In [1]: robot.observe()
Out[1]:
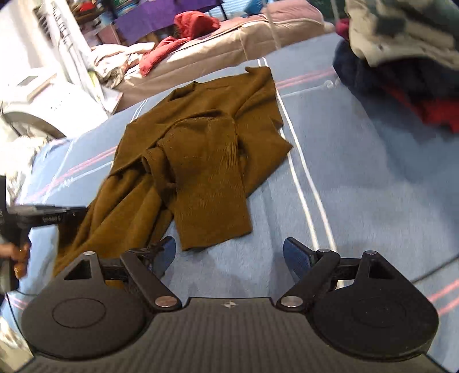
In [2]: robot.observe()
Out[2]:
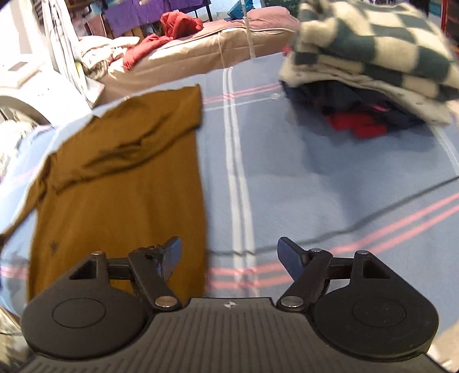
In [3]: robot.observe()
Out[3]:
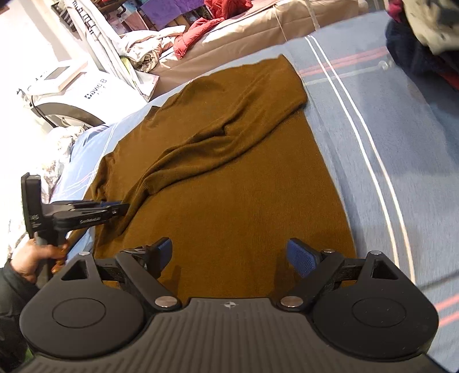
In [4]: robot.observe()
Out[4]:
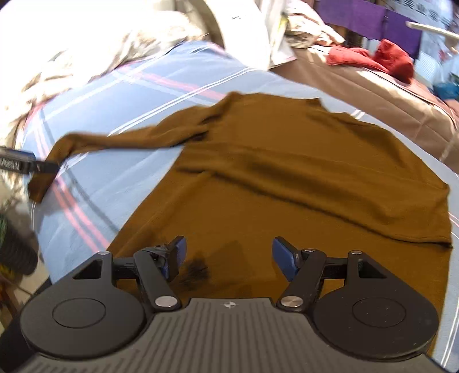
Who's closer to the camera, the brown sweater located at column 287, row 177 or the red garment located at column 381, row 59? The brown sweater
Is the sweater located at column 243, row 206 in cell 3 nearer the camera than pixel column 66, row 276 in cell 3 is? No
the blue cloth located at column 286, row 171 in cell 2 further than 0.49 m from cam No
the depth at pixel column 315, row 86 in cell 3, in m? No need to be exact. About 0.25 m
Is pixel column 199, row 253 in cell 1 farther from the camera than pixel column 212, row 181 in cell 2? No
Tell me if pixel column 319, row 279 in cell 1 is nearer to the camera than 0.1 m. Yes
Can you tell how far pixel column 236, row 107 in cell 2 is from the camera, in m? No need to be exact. About 0.35 m
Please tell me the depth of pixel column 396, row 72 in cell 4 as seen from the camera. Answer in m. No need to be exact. About 0.70 m
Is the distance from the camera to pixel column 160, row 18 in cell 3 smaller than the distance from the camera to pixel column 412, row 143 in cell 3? No
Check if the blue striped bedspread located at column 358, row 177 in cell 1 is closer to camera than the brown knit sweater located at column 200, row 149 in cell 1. Yes
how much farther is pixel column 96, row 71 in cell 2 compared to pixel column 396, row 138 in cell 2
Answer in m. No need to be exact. About 0.71 m
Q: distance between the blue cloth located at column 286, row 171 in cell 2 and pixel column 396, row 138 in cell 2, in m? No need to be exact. About 0.18 m
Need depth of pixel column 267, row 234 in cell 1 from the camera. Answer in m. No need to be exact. About 0.16 m
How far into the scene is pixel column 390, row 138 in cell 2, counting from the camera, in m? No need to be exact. About 0.24 m
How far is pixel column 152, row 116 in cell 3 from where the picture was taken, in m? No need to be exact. About 0.44 m
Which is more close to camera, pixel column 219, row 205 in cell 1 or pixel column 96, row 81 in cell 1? Pixel column 219, row 205 in cell 1
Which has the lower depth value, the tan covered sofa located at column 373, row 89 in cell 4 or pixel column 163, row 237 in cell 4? Pixel column 163, row 237 in cell 4
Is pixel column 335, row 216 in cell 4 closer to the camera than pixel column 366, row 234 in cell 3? No
